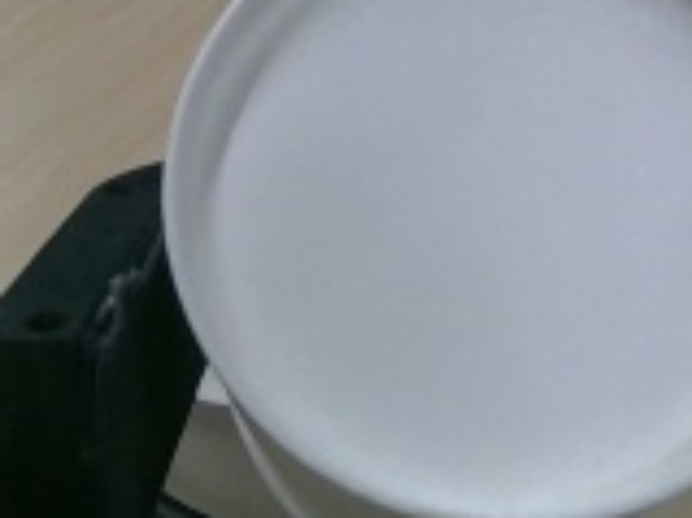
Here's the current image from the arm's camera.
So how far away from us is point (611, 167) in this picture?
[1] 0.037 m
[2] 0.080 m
[2] 0.080 m
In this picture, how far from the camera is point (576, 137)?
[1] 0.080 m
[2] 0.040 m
[1] 0.080 m
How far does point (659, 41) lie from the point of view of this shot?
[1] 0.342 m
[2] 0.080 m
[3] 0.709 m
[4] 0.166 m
[2] 0.080 m
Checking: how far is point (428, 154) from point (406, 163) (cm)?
0.2 cm
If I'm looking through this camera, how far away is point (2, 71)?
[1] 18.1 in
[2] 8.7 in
[1] 18.1 in
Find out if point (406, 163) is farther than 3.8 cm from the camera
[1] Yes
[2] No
[1] Yes
